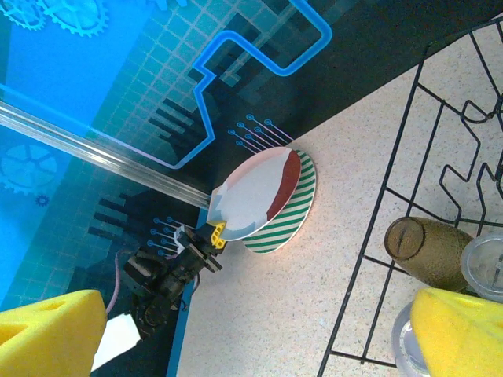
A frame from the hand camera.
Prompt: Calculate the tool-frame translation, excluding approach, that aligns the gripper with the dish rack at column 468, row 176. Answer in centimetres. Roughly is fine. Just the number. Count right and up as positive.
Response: (26, -8)

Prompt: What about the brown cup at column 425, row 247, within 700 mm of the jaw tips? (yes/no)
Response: yes

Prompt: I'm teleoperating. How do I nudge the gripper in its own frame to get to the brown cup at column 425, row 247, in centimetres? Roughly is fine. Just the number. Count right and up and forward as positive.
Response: (17, -11, 18)

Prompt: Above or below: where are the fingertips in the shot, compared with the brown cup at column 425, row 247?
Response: below

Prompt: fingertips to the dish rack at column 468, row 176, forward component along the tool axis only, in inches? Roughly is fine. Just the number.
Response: 11

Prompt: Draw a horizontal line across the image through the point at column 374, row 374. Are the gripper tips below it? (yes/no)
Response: no

